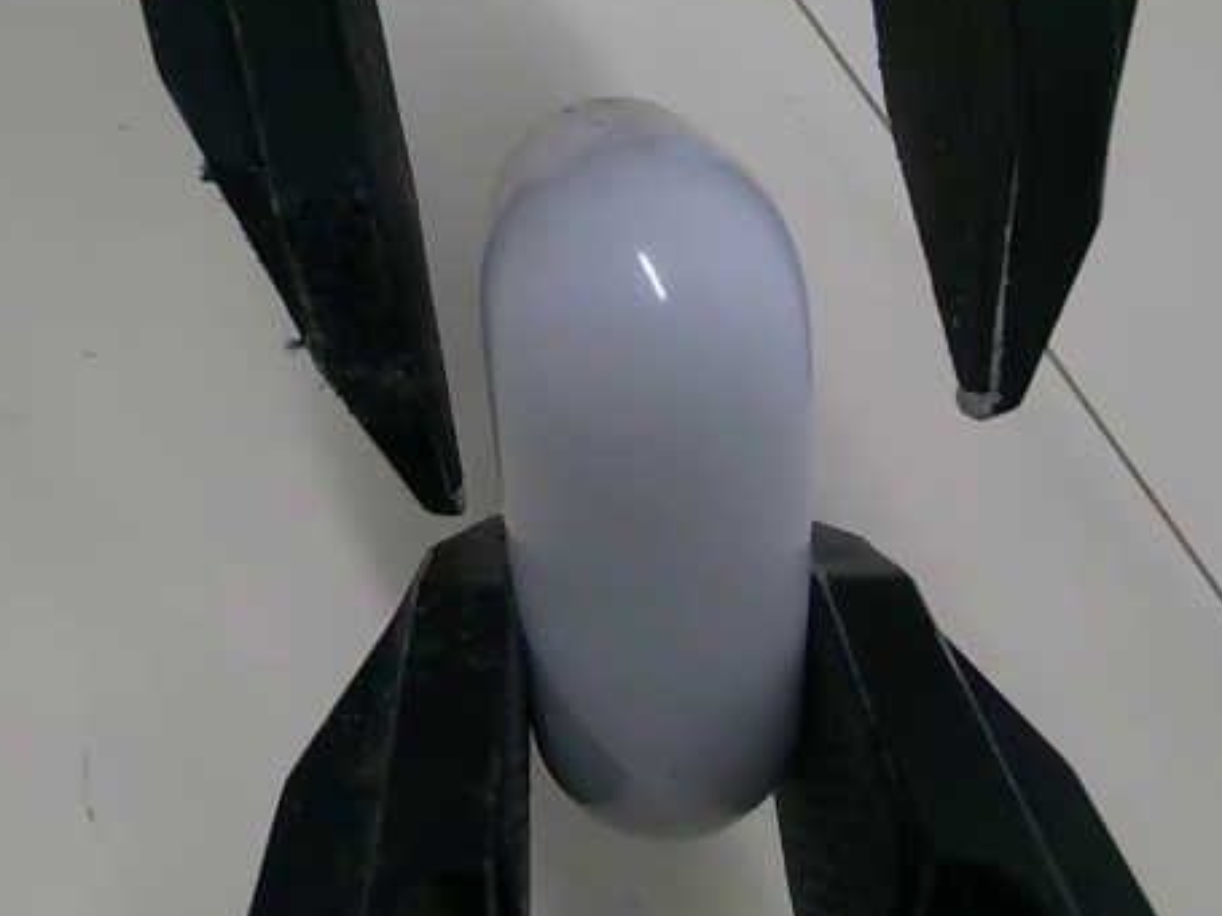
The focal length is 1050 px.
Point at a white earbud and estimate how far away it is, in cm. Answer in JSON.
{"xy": [645, 321], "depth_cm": 6.6}
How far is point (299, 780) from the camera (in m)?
0.06
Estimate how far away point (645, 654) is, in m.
0.07
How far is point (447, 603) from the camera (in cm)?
7.4
